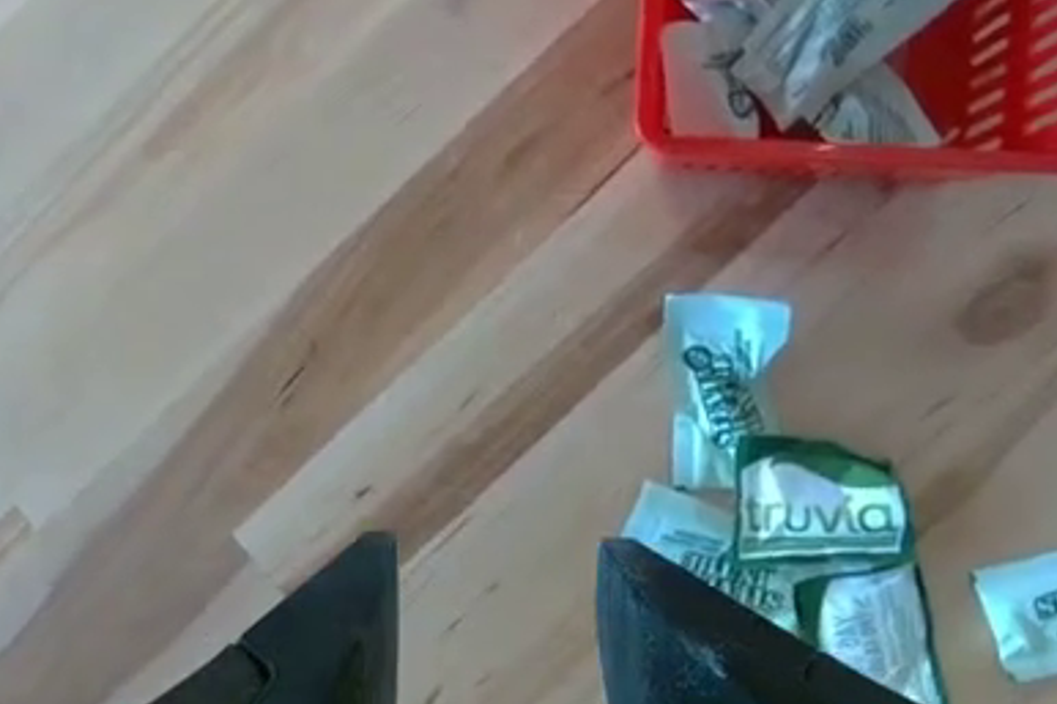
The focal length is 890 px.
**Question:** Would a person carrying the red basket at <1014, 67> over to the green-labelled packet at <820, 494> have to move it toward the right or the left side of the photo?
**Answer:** Left

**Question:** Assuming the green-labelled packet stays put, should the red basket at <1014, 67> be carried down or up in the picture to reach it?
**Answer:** Down

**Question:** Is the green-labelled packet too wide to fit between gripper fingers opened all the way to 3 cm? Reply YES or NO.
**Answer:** YES

